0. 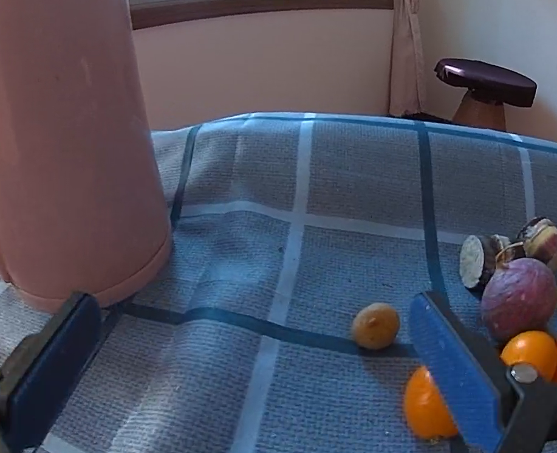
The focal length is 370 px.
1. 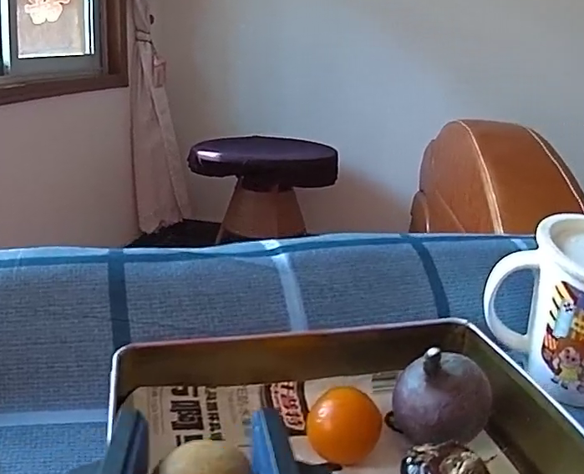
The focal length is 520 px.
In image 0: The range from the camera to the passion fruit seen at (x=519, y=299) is 173mm.
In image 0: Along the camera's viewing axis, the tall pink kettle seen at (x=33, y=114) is 149mm out.
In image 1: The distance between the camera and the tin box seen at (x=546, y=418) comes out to 215mm.
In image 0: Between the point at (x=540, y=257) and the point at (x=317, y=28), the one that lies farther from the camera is the point at (x=317, y=28).
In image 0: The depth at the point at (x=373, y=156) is 298mm.
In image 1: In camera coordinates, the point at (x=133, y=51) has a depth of 2138mm.
